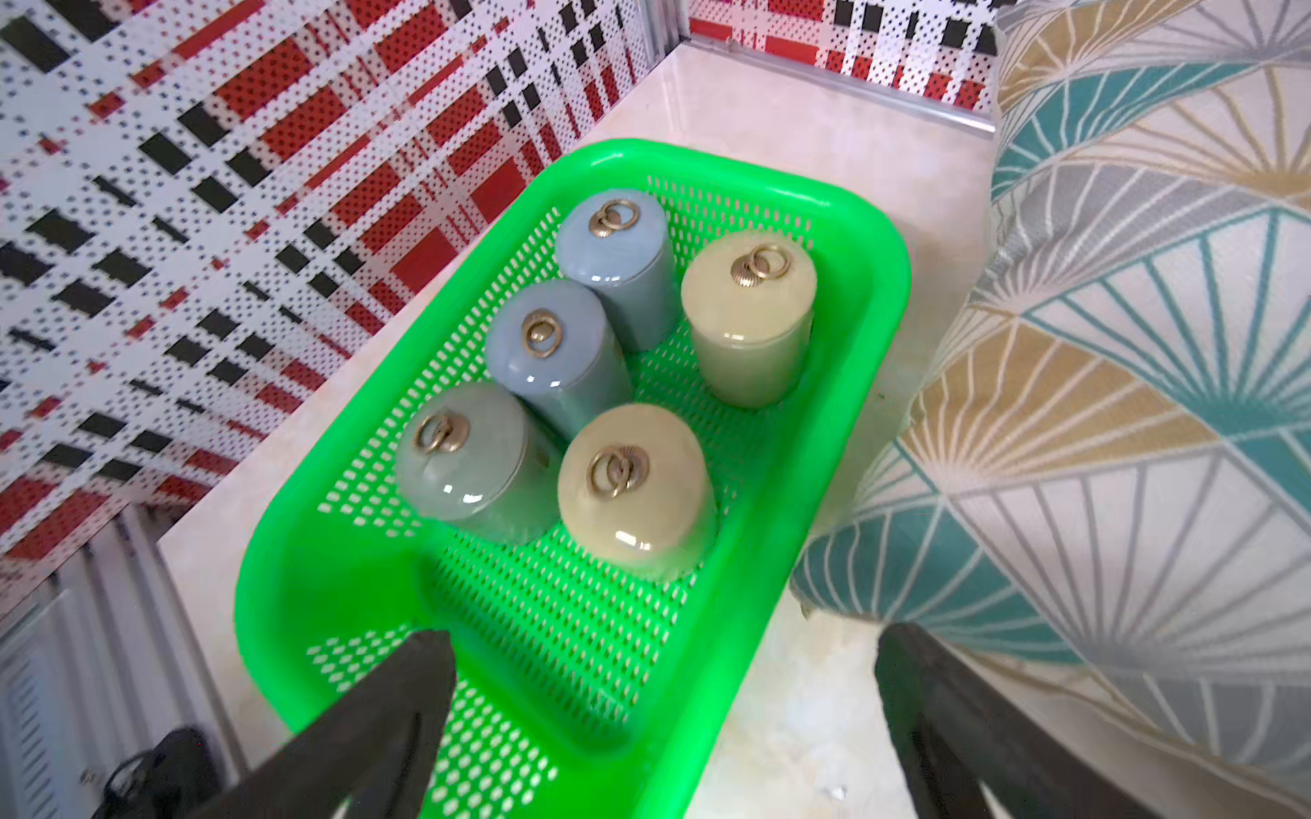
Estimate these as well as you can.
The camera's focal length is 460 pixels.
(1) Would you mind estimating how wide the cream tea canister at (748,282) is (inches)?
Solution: It measures about 2.9 in.
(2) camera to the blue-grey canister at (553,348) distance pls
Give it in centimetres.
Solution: Roughly 27.5 cm.
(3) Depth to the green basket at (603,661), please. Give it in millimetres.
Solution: Close to 284 mm.
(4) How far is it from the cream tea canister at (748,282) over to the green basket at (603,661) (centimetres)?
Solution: Close to 23.1 cm.
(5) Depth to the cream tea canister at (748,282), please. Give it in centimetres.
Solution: Around 26.3 cm.
